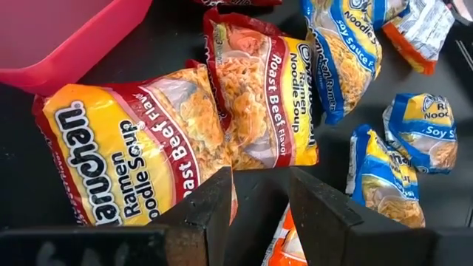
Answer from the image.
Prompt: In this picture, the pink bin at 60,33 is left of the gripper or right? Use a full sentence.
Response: The lateral correction needed for the pink bin at 60,33 is to the left.

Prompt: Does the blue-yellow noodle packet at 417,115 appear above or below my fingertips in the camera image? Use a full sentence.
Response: In the camera image, the blue-yellow noodle packet at 417,115 is above the fingertips.

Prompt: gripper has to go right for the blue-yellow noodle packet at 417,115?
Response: Yes.

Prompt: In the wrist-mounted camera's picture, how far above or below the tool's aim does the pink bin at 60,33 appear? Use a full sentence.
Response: To bring the jaws onto the pink bin at 60,33 vertically in the wrist view, the gripper should travel 6.6 centimeters up.

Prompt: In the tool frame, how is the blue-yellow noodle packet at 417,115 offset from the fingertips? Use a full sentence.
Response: In the gripper's frame, the offset from the fingertips to the blue-yellow noodle packet at 417,115 is 21.5 centimeters right, 2.3 centimeters down and 19.3 centimeters forward.

